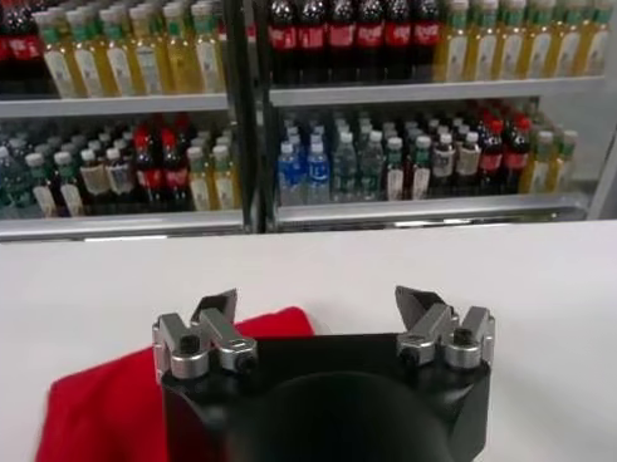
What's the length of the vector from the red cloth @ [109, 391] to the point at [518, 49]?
1.158 m
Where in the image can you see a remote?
no remote visible
